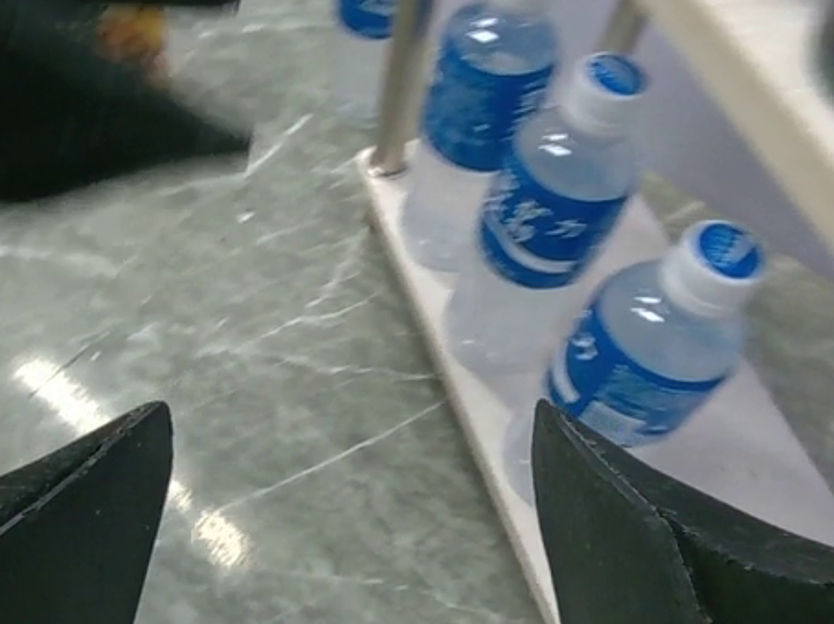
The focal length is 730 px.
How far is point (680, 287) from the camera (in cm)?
25.9
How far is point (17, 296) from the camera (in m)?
0.516
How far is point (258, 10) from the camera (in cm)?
70.2
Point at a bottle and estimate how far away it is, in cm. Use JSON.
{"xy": [496, 63], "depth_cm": 35.4}
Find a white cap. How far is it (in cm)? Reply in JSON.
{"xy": [713, 270], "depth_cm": 24.6}
